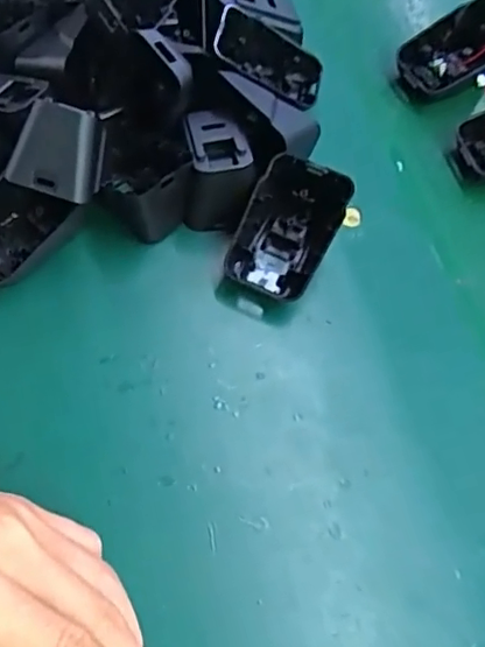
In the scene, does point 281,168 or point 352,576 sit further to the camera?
point 281,168

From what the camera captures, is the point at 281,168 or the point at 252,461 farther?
the point at 281,168

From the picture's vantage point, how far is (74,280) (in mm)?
330

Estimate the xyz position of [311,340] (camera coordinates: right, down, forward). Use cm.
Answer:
(3.2, 0.9, 34.0)

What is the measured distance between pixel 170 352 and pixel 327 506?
0.100 metres

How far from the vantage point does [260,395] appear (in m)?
0.322

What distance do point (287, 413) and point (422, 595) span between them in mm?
93

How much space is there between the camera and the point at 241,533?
291 millimetres

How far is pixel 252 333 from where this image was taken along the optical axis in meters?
0.338

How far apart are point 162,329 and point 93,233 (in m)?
0.064

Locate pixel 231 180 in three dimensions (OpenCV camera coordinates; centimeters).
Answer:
(-0.8, -7.2, 33.6)

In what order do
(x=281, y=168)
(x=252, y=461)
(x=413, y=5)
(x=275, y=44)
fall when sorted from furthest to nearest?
(x=413, y=5)
(x=275, y=44)
(x=281, y=168)
(x=252, y=461)

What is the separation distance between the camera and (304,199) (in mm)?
341

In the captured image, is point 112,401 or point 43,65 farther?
point 43,65

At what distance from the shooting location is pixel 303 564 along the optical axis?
29.0 cm

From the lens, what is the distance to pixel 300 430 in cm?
31.8

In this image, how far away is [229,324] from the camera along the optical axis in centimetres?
33.8

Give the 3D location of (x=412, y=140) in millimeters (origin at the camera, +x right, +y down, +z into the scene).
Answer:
(100, -113, 431)

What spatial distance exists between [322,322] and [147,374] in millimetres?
93

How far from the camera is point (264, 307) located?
0.346 meters

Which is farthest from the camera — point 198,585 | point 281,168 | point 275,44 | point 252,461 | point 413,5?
point 413,5

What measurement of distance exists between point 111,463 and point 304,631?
106mm

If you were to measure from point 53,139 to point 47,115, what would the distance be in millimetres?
10
